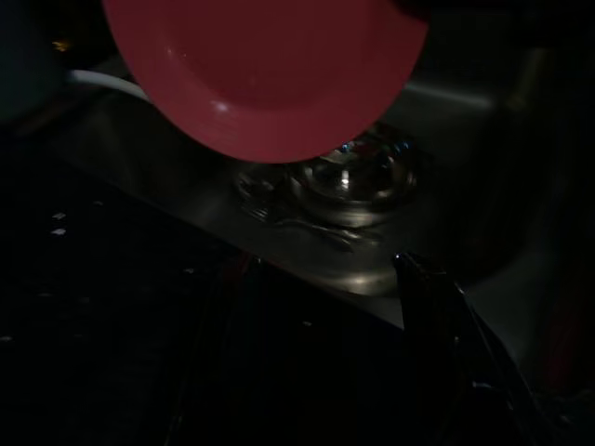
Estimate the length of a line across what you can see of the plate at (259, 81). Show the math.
Actual span ≈ 16.8 cm
Edge pixels: (138, 81), (405, 81)
Apparent span = 405 - 138 = 267 px
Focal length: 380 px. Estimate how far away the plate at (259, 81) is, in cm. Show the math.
Depth = focal length × actual span / apparent span = 380 × 16.8 / 267 = 23.9 cm
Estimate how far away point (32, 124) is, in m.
0.292
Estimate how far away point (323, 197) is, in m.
0.443
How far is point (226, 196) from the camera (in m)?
0.484
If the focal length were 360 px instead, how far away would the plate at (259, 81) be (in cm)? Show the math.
Depth = focal length × actual span / apparent span = 360 × 16.8 / 267 = 22.7 cm
